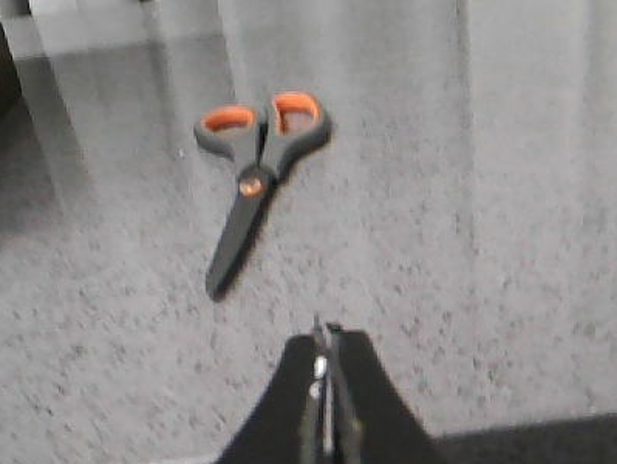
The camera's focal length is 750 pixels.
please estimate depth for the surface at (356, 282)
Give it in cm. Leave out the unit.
30.9

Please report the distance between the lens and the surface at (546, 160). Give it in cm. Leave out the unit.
37.8

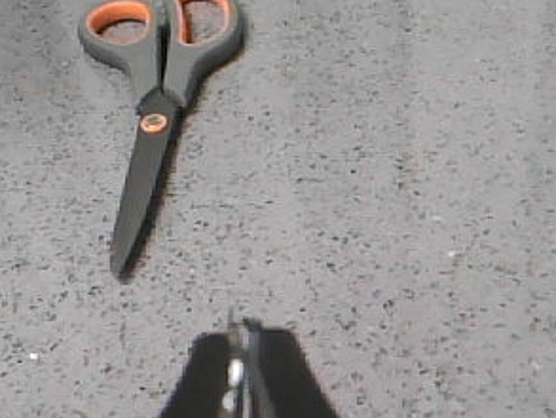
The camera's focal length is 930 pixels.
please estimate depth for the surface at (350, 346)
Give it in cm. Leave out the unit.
29.7

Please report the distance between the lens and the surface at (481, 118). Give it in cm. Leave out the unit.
37.7

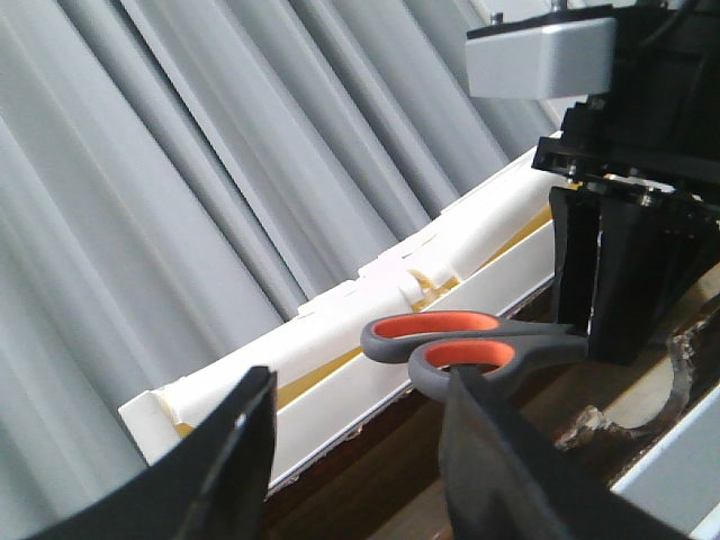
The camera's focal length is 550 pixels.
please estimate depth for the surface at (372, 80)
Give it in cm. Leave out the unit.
92.8

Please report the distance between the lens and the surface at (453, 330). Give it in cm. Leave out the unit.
24.8

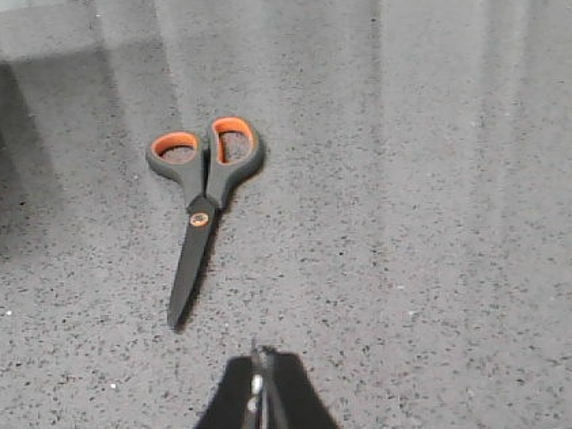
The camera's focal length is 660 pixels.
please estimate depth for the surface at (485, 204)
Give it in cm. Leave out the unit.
38.5

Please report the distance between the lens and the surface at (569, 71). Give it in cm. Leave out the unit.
50.6

